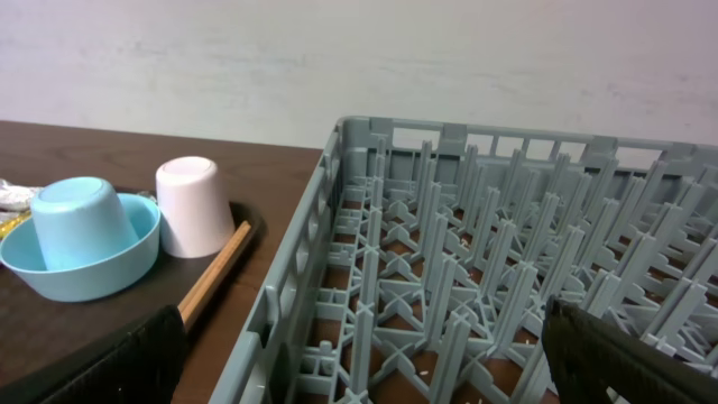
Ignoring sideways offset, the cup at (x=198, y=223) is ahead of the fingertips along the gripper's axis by 233mm.
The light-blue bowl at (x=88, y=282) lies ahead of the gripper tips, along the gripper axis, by 162mm.
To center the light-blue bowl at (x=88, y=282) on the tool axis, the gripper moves 215mm left and 108mm down.
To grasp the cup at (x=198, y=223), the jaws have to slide left.
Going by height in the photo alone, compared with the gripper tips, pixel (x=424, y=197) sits higher.
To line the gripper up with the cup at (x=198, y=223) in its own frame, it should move 152mm left and 93mm down.
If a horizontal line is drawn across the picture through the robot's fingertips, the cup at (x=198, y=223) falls above it.
